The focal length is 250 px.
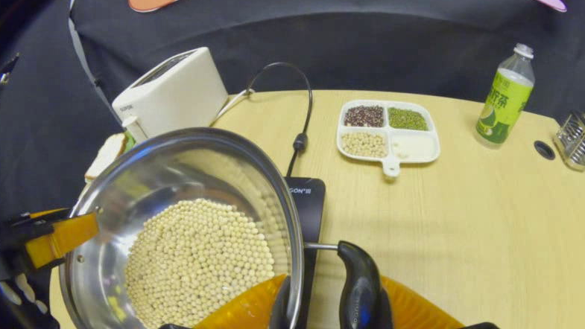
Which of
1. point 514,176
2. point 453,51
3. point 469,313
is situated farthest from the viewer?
point 453,51

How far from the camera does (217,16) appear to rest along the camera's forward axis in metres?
0.451

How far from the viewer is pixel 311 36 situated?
478mm

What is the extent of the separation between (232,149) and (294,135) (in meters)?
0.208

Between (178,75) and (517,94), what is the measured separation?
0.519m

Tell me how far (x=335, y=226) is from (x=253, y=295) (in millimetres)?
179

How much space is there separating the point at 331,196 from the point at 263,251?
0.464 ft

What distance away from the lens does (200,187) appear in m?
0.242

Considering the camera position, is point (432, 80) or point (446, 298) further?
point (432, 80)

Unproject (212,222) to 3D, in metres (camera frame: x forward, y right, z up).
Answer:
(0.224, -0.082, -0.063)

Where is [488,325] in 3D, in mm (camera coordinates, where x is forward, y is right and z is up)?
(46, 72, -69)

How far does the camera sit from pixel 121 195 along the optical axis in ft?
0.746

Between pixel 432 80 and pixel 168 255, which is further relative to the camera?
pixel 432 80

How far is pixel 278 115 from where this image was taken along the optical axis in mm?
439

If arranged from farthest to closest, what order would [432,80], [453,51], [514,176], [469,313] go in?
1. [432,80]
2. [453,51]
3. [514,176]
4. [469,313]

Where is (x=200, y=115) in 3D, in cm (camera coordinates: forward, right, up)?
(40.8, -17.1, 10.3)

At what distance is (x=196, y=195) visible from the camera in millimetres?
245

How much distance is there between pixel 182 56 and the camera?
405 millimetres

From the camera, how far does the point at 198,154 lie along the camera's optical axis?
8.55 inches

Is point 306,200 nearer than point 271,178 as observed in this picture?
No

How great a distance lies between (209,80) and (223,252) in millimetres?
380

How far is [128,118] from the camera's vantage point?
303 millimetres
